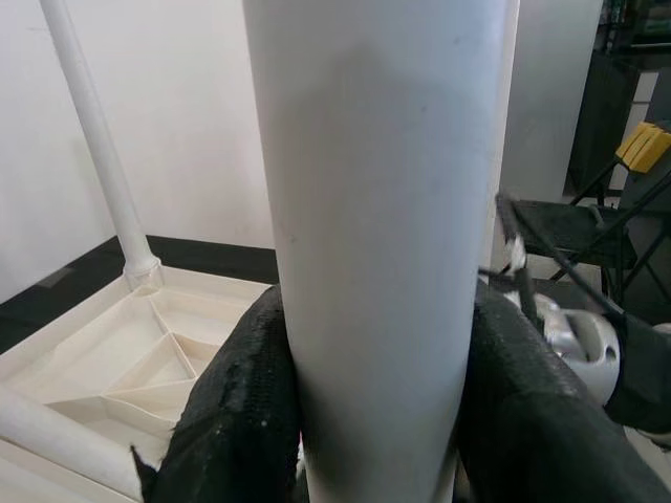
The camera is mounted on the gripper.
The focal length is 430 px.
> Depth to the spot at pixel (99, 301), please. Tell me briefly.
585 mm.
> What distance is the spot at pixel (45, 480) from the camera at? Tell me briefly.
352 mm from the camera.
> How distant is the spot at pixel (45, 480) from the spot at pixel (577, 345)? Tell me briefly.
Around 416 mm.
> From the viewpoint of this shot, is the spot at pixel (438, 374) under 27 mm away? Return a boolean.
False
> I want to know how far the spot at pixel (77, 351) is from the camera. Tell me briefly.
Roughly 497 mm.
